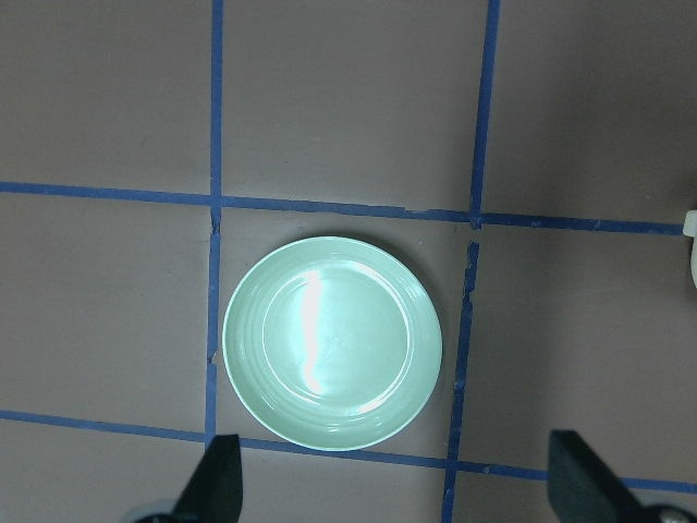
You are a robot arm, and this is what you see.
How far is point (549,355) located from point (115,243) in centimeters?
42.9
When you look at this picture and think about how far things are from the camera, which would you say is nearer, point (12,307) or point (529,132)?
point (529,132)
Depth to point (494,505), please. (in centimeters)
49.6
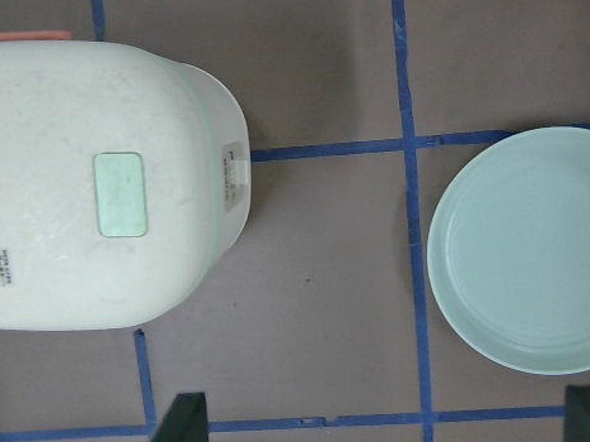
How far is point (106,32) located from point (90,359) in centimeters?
28.7
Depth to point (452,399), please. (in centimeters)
51.2
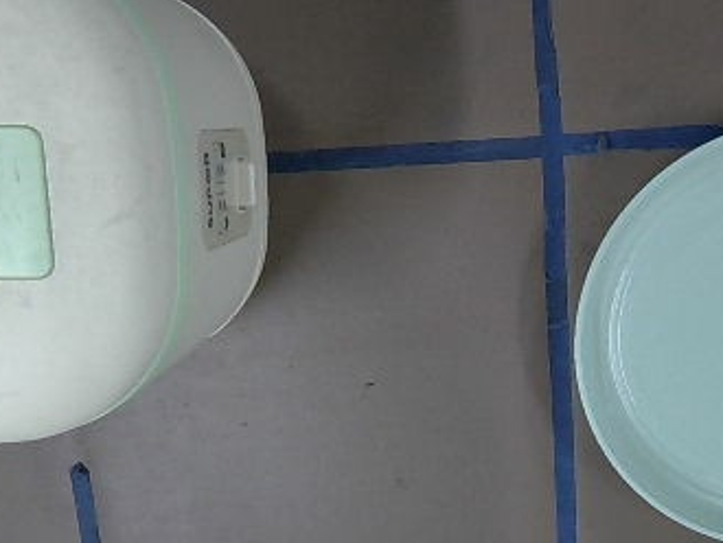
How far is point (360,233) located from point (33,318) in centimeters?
19.7
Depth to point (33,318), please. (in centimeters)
32.7
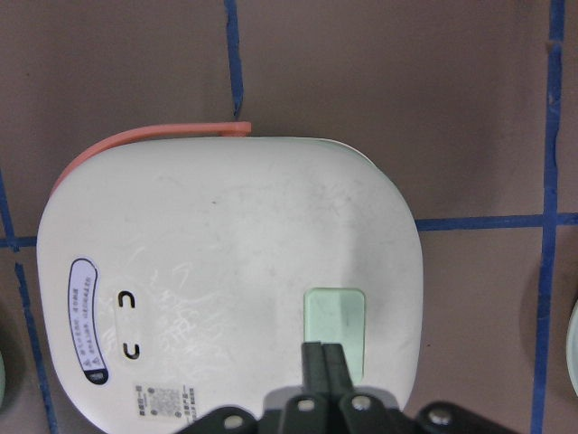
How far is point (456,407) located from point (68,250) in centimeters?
17.0
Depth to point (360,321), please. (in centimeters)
17.8
